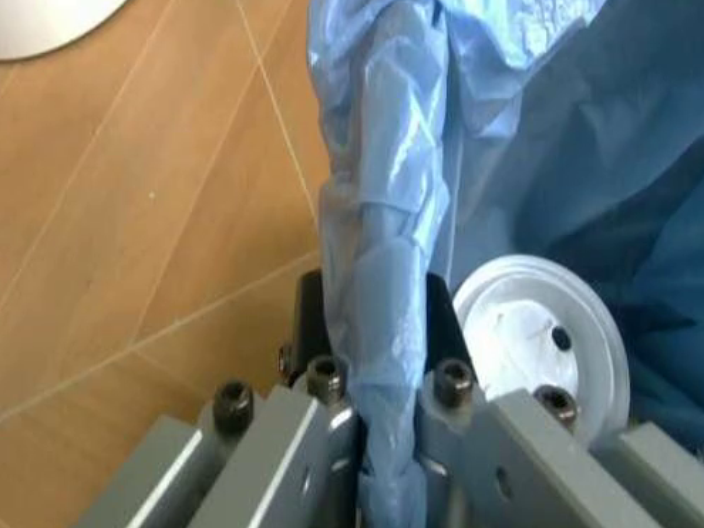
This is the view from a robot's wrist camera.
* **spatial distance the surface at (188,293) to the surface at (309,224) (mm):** 130
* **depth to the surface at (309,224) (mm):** 467
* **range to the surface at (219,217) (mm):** 467
